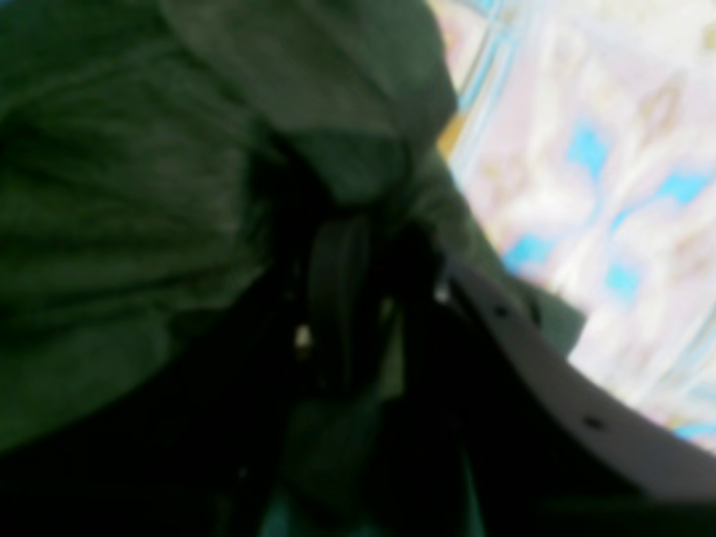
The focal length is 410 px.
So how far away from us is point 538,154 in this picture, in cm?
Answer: 11.2
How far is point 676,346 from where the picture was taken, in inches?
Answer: 5.0
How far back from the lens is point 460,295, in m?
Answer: 0.083
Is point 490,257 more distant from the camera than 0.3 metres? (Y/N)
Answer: N.
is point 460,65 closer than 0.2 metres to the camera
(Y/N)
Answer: Y.
